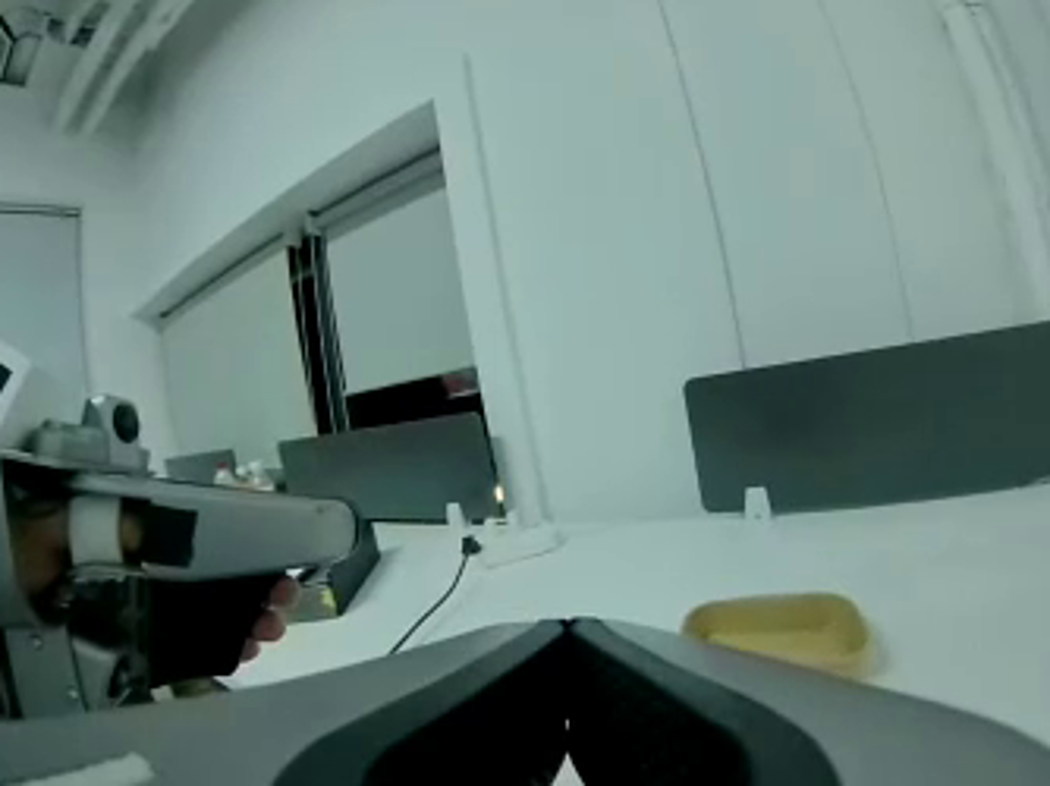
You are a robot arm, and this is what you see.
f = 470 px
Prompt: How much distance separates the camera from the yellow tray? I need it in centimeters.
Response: 41

